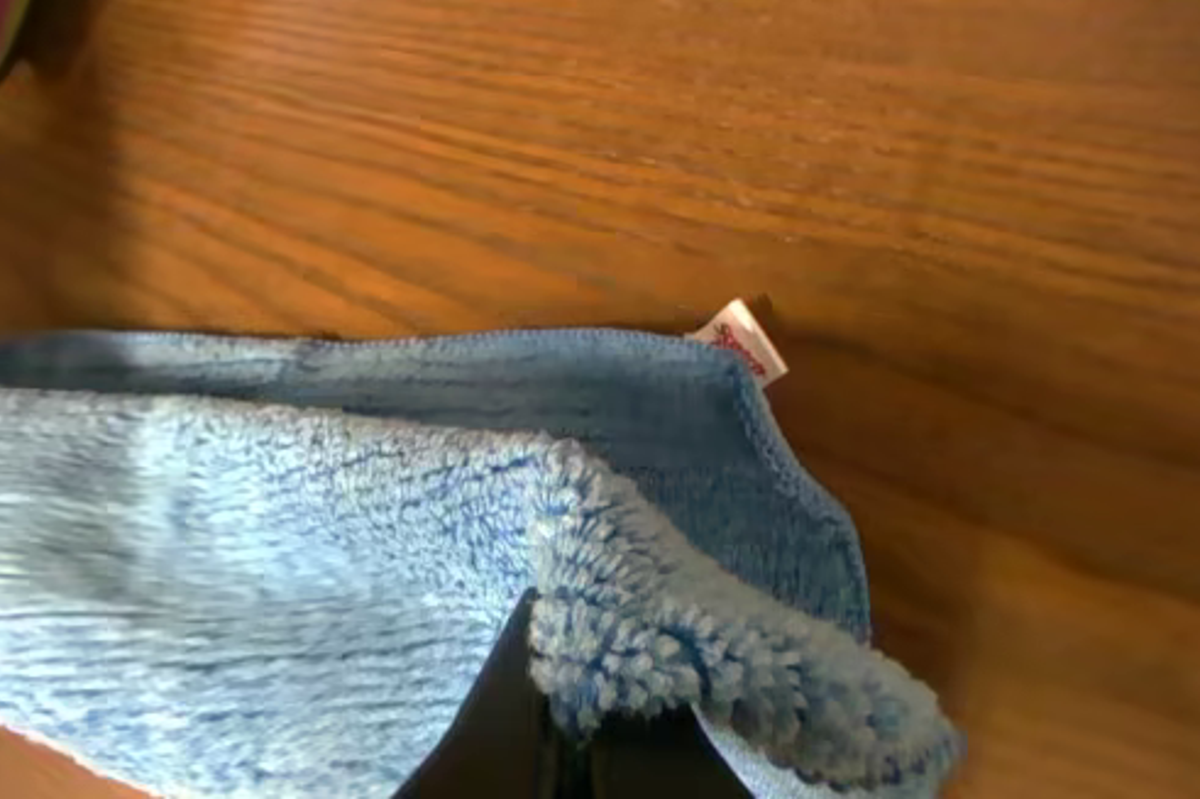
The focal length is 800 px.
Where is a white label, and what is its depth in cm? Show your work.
Location: (731, 333)
Edges: (715, 318), (765, 384)
Apparent size = √((765 − 715)² + (384 − 318)²) = 83 px
Actual size ≈ 2.0 cm
Depth = focal length × actual size ÷ apparent size = 800 × 2.0 ÷ 83 = 19.3 cm
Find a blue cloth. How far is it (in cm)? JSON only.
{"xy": [194, 541], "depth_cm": 18.5}
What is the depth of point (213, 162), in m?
0.260
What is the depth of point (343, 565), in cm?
16.6
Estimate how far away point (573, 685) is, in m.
0.071
